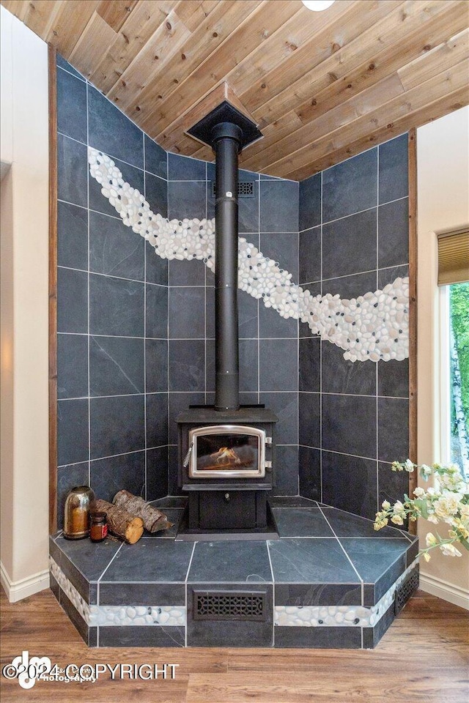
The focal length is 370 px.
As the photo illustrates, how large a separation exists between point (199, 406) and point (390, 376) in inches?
46.6

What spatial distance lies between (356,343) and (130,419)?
1.53 meters

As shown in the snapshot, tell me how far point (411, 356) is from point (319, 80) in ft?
5.01

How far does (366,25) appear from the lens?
1.56 m

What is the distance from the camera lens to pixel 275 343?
268 centimetres

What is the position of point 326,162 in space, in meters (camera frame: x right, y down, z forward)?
(0.62, -1.27, 2.48)

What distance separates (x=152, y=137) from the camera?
2471mm

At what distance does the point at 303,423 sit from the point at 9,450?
5.97 feet

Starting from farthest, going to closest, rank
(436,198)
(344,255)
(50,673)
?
(344,255)
(436,198)
(50,673)

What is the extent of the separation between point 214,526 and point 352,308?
1.56 meters

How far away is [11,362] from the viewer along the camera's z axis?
1860 mm

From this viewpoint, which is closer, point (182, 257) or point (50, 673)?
point (50, 673)

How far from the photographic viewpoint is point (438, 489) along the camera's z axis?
69.6 inches

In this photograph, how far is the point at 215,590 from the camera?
5.24 feet

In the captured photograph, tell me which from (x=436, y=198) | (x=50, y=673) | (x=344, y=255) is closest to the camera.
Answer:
(x=50, y=673)

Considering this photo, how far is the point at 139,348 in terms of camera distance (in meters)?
2.42

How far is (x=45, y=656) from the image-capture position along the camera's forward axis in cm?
149

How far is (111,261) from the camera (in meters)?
2.24

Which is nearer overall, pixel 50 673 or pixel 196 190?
pixel 50 673

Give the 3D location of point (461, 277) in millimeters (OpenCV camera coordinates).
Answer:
(1176, -382, 1913)

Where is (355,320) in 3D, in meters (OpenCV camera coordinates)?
(0.78, -0.20, 2.38)

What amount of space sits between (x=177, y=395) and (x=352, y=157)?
1.98 metres
